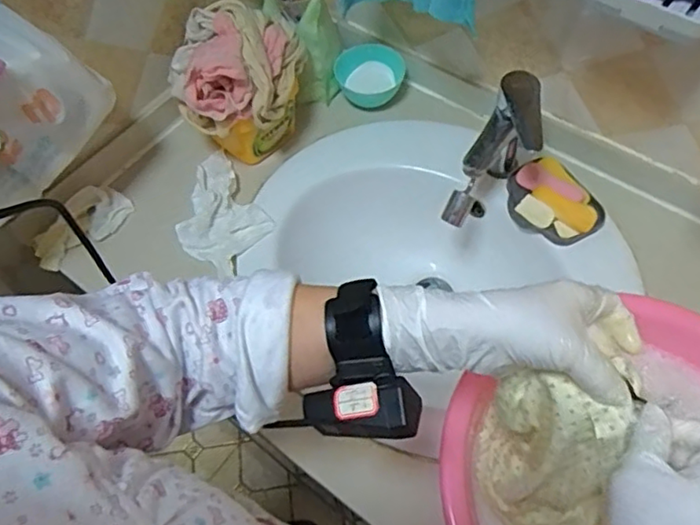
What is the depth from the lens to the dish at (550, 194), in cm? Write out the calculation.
Edge pixels: (516, 169), (583, 239)
Real size across the view ≈ 12.4 cm
Apparent size = sqrt((583 - 516)^2 + (239 - 169)^2) = 97 px
Focal length ≈ 610 px
Distance from the camera = focal length * real size / apparent size = 610 * 12.4 / 97 = 78.0 cm
